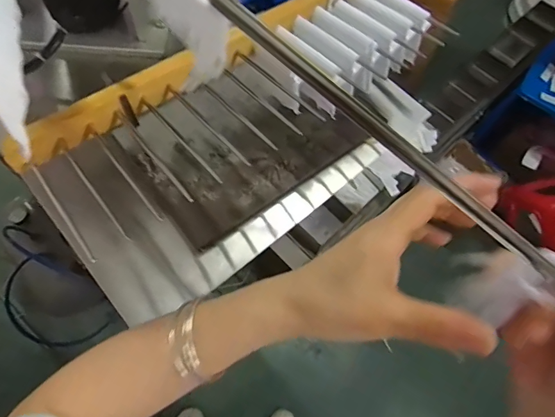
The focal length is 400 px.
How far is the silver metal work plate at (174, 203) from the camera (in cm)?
49.8
